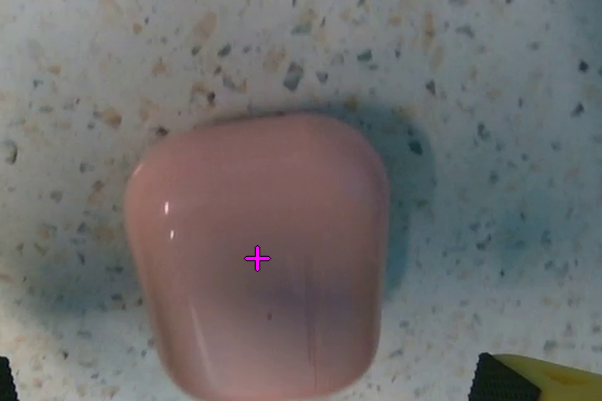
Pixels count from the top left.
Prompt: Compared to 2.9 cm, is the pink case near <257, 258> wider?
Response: Yes.

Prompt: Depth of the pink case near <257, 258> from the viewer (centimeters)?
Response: Around 8.0 cm.

